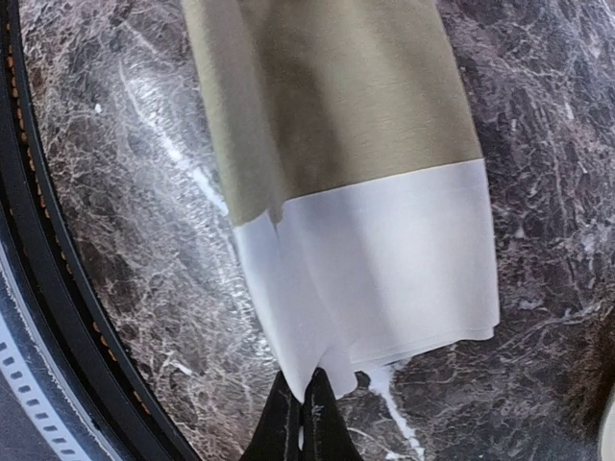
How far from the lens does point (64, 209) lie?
137mm

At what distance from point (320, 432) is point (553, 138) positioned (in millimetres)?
160

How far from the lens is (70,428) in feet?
0.499

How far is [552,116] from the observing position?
0.121 m

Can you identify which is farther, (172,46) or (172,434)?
(172,434)

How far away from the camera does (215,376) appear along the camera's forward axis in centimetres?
14.4

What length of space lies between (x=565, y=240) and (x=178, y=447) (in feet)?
0.777

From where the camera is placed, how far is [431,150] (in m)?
0.121

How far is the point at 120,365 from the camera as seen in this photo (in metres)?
0.146

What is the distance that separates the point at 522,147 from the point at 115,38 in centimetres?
20.0

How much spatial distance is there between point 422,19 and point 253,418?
202 millimetres

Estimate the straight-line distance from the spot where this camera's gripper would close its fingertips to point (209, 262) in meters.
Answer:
0.069

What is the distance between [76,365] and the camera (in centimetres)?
14.9

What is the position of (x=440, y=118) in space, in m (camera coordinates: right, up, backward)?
(0.057, 0.045, -0.120)

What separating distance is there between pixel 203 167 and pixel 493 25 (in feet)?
0.497

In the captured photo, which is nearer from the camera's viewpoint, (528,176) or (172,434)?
(528,176)

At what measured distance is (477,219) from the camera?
125mm

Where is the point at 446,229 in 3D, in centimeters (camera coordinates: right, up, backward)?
(6.0, 0.1, -12.6)

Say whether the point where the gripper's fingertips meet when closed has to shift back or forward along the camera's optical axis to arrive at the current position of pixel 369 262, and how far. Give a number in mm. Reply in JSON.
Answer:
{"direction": "forward", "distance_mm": 36}

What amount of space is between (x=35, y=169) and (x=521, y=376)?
0.284 metres

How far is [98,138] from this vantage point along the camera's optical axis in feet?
0.433

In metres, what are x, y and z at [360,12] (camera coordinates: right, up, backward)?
(0.026, 0.091, -0.115)

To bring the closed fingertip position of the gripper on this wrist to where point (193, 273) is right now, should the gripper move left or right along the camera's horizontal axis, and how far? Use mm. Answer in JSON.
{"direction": "left", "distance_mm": 46}

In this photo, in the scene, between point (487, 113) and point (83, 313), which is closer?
point (487, 113)

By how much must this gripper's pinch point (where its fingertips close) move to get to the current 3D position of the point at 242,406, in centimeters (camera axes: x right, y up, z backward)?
(-2.8, -3.5, -5.2)
